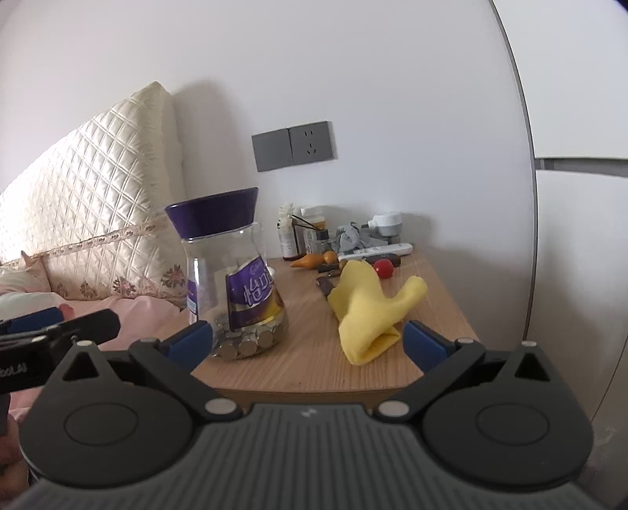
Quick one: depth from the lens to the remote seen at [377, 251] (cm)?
56.0cm
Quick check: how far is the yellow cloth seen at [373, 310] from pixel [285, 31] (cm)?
64.0cm
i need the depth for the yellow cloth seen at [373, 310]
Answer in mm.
296mm
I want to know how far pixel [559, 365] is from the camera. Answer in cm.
45.7cm
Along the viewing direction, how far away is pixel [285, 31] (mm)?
564mm
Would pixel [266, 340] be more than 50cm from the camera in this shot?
no
